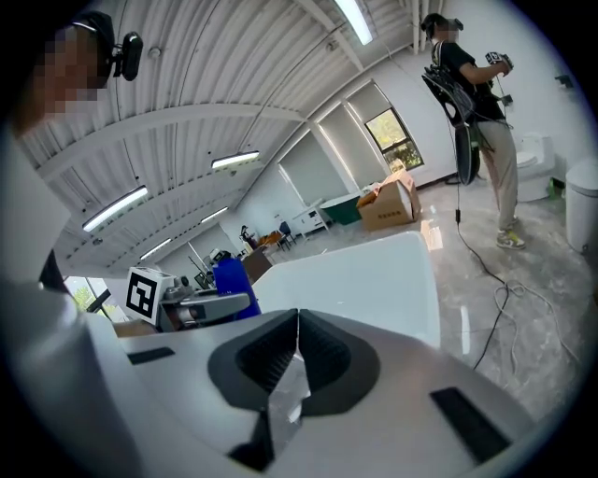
Give the 3D distance separating the bathtub near (x=374, y=275) and point (x=258, y=312).

As the crow flies, the bathtub near (x=374, y=275) to point (x=258, y=312) is 82 centimeters.

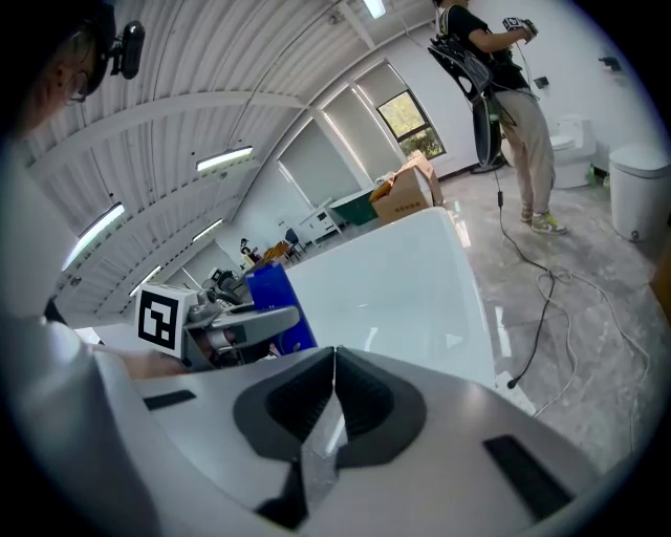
Give the 3D distance separating the blue bottle near (x=274, y=299) and the bathtub near (x=409, y=283).

As the crow flies, the blue bottle near (x=274, y=299) to the bathtub near (x=409, y=283) is 72 centimeters.

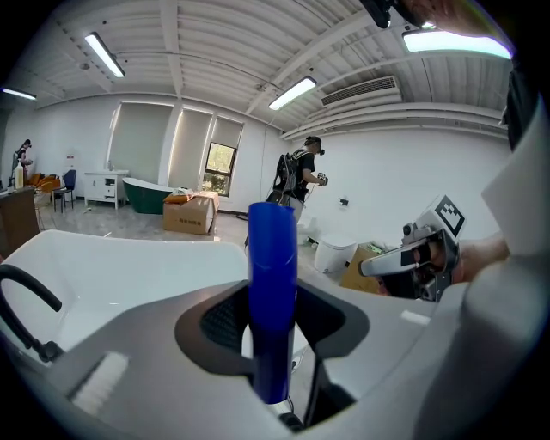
Give the 3D distance separating point (x=323, y=192) and point (x=219, y=116).

As the crow flies, point (x=323, y=192) to point (x=219, y=116) is 329 centimeters.

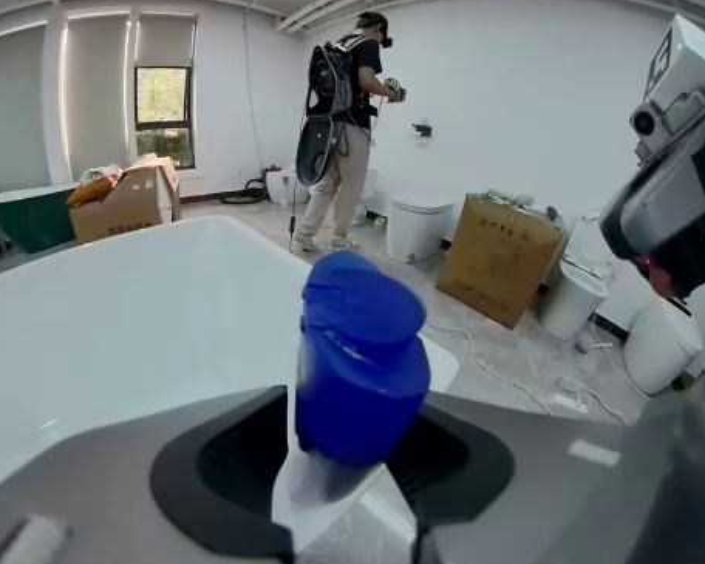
Give the 3D distance separating point (x=416, y=176) and point (x=523, y=234).

As the crow flies, point (x=416, y=176) to point (x=523, y=234) is 151 centimeters.

